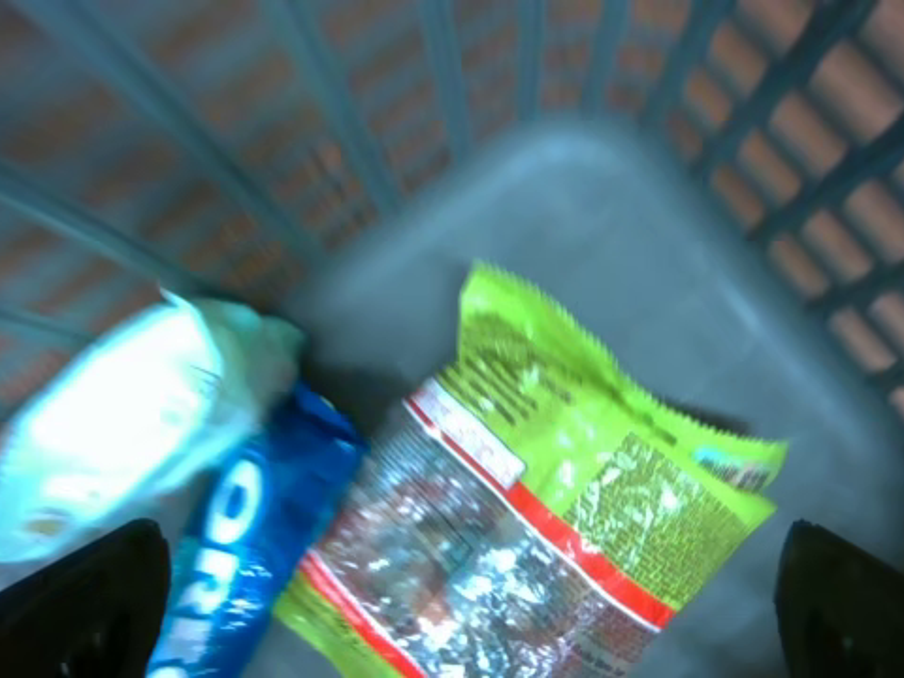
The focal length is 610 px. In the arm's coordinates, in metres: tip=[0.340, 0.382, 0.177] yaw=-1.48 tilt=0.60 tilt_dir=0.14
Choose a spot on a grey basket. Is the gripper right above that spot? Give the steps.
Grey basket: at (283, 153)
Going straight down, the gripper lands at: (471, 484)
Error right in the image ≈ -0.052 m
Error up in the image ≈ 0.095 m
Image right, in the arm's axes = (cos(yaw), sin(yaw)) = (cos(-1.48), sin(-1.48)) = (0.091, -0.996)
Image up, in the arm's axes = (-sin(yaw), cos(yaw)) = (0.996, 0.091)
Move = error right * image right + error up * image up = -0.052 * (0.091, -0.996) + 0.095 * (0.996, 0.091) = (0.090, 0.060) m
Goal = tip + move = (0.340, 0.382) + (0.090, 0.060) = (0.430, 0.442) m
Length of the move = sqrt(0.090^2 + 0.060^2) = 0.108 m
Lined up (within 0.02 m)? 0.108 >= 0.02, so no
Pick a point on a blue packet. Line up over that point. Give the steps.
Blue packet: at (262, 516)
Going straight down, the gripper lands at: (471, 484)
Error right in the image ≈ -0.072 m
Error up in the image ≈ -0.011 m
Image right, in the arm's axes = (cos(yaw), sin(yaw)) = (cos(-1.48), sin(-1.48)) = (0.091, -0.996)
Image up, in the arm's axes = (-sin(yaw), cos(yaw)) = (0.996, 0.091)
Move = error right * image right + error up * image up = -0.072 * (0.091, -0.996) + (-0.011) * (0.996, 0.091) = (-0.018, 0.071) m
Goal = tip + move = (0.340, 0.382) + (-0.018, 0.071) = (0.322, 0.453) m
Length of the move = sqrt((-0.018)^2 + 0.071^2) = 0.073 m
Lined up already (within 0.02 m)? 0.073 >= 0.02, so no
